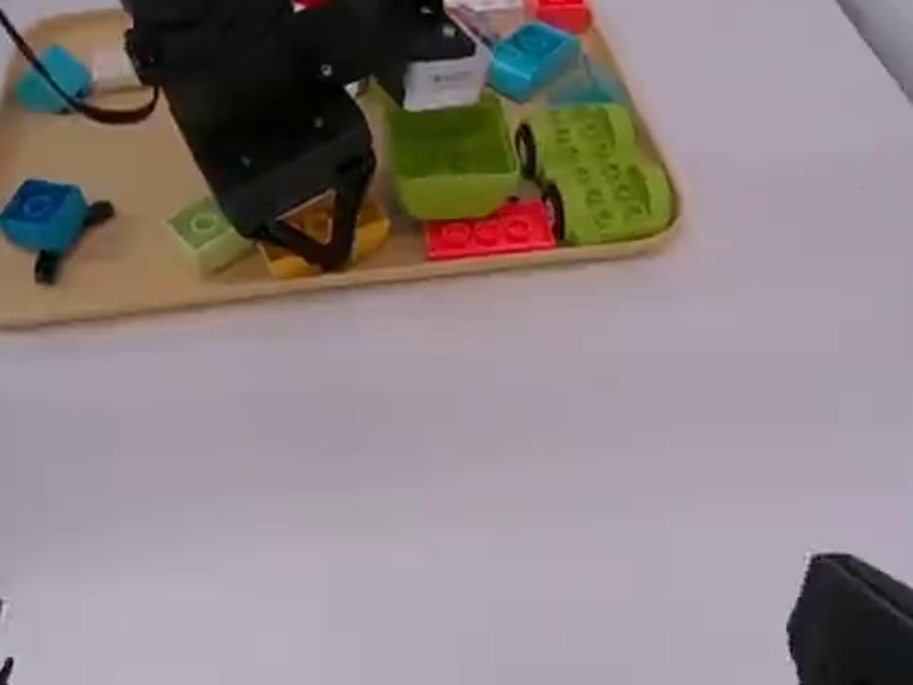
Find: distance between gripper tips and the light green brick near (209, 232). Reply in plain English.
Answer:
The separation between the fingertips and the light green brick near (209, 232) measures 34.4 centimeters.
